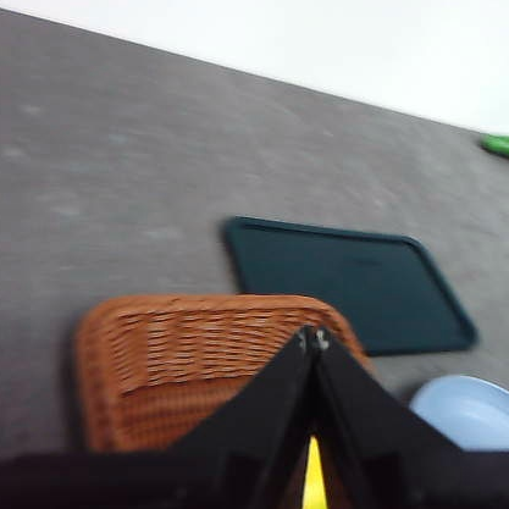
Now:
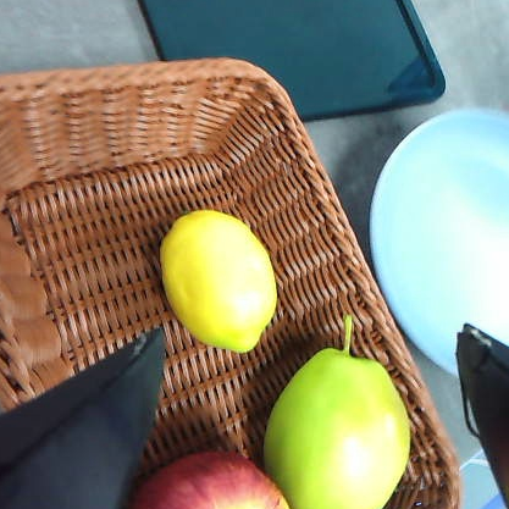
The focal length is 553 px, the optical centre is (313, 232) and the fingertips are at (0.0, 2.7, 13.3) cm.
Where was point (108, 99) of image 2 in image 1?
[211, 318]
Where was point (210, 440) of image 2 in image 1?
out of view
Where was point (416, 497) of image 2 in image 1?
out of view
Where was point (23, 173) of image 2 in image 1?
[136, 377]
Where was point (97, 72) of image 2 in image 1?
[207, 298]
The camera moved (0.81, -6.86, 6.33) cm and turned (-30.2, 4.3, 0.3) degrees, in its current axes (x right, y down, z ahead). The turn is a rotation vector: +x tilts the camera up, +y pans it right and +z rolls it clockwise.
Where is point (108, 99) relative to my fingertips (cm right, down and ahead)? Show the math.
Same point in image 1: (211, 318)
Lens distortion: small
Corrected for the turn = (211, 318) rotated by (30.2, -4.3, -0.3) degrees = (158, 15)
Shift in y = 15 - 99 = -84 px
Pixels from centre = 15 - 232 = -217 px
Depth = (focal length * move down - pixels from centre * move ahead) / shift = (553 * (-6.86) - (-217) * 6.33) / (-84) = (-3793.58 - (-1373.61)) / (-84) = -2419.97 / (-84) = 28.8 cm
Right of the camera = (x - centre x) * depth / focal length = (108 - 313) * 28.8 / 553 = -10.7 cm
Down from the camera = (y - centre y) * depth / focal length = (99 - 232) * 28.8 / 553 = -6.9 cm
Offset = (right, down, depth) - fingertips = (-10.7, -6.9, 28.8) - (0.0, 2.7, 13.3) = (-10.7, -9.6, 15.5) cm
Between the fingers? no
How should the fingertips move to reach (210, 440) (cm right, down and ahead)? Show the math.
Same point in image 1: out of view, so can't triangulate
Depth ~ 29.7 cm
Right of the camera = (x - centre x) * depth / focal length = (210 - 313) * 29.7 / 553 = -5.5 cm
Down from the camera = (y - centre y) * depth / focal length = (440 - 232) * 29.7 / 553 = 11.2 cm
Offset = (right, down, depth) - fingertips = (-5.5, 11.2, 29.7) - (0.0, 2.7, 13.3) = (-5.5, 8.5, 16.4) cm
Between the fingers? no
